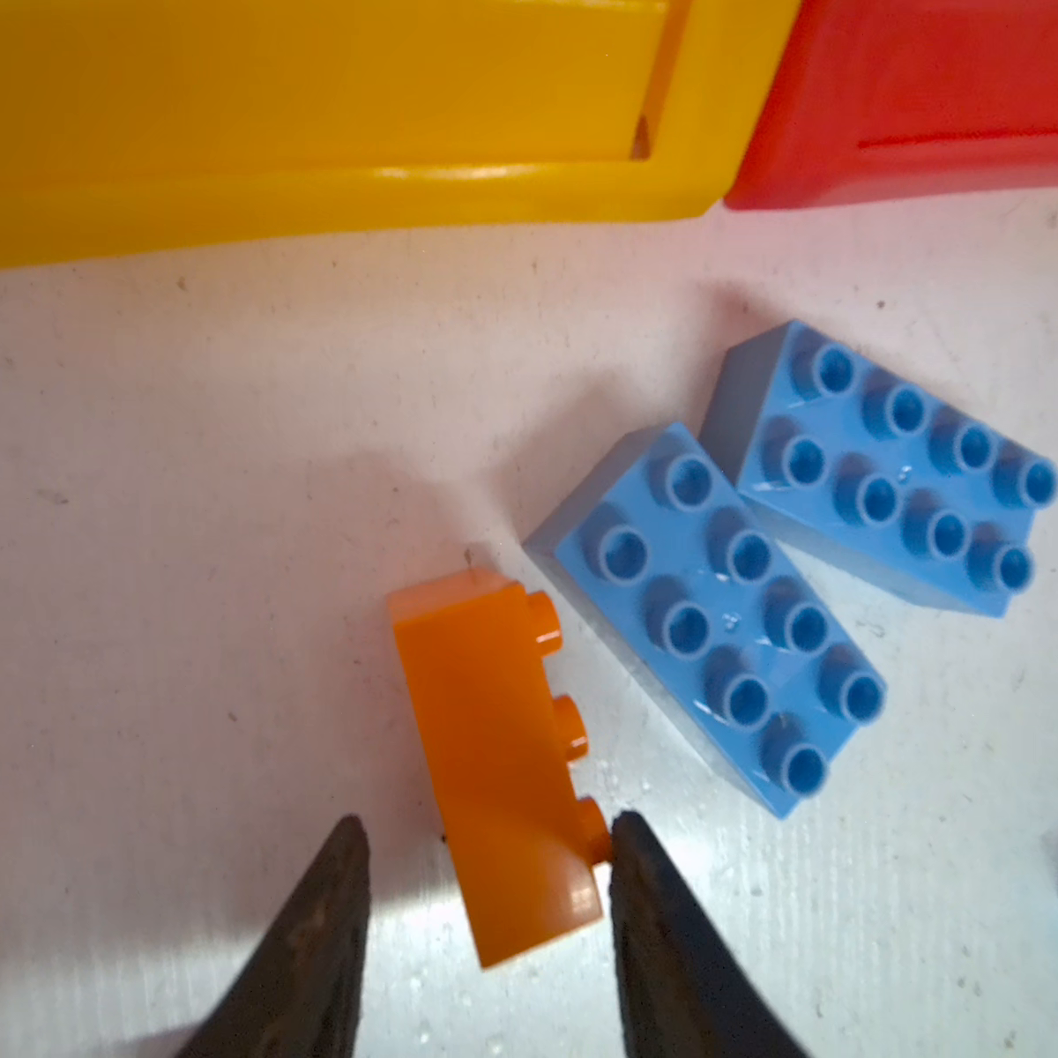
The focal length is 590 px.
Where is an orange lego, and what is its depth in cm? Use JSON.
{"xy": [477, 633], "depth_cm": 9.0}
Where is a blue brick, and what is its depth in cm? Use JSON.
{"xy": [876, 479], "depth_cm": 10.6}
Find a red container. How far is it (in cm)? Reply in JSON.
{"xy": [924, 97], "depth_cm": 8.9}
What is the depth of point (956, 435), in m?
0.108
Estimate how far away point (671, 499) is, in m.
0.098
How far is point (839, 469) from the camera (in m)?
0.108
